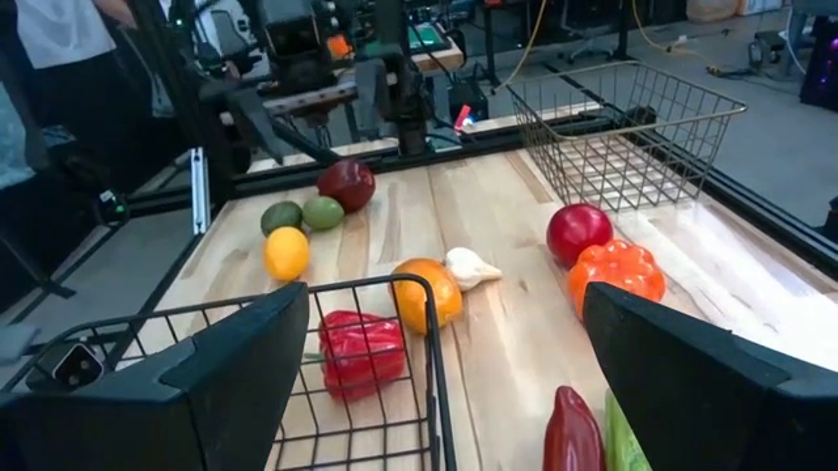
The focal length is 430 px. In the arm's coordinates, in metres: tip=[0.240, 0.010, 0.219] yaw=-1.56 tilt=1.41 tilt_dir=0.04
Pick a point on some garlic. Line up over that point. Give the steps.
Garlic: at (468, 267)
Going straight down, the gripper lands: below the picture
Gap right in the picture ~ 0.010 m
Gap up in the picture ~ 0.281 m
Picture right, in the arm's axes = (cos(yaw), sin(yaw)) = (cos(-1.56), sin(-1.56)) = (0.011, -1.000)
Picture up, in the arm's axes = (-sin(yaw), cos(yaw)) = (1.000, 0.011)
Move = gap right * picture right + gap up * picture up = 0.010 * (0.011, -1.000) + 0.281 * (1.000, 0.011) = (0.281, -0.007) m
New position = tip + move = (0.240, 0.010) + (0.281, -0.007) = (0.521, 0.003) m
Distance to move = sqrt(0.281**2 + (-0.007)**2) = 0.281 m
Lined up before the move (within 0.02 m)? 0.281 >= 0.02, so no
